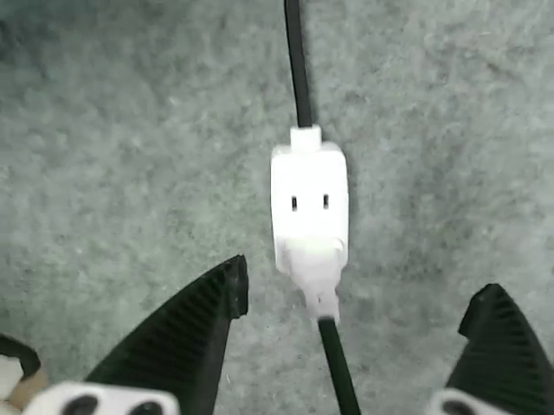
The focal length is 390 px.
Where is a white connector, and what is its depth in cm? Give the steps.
Position in the image: (308, 168)
Edges: (273, 223), (347, 223)
Size in pixels = 347 - 273 = 74 px
True size: about 2.9 cm
Depth = focal length * true size / size in pixels = 390 * 2.9 / 74 = 15.3 cm
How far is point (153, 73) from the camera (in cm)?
14.5
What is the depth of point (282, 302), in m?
0.189
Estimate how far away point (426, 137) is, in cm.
15.8
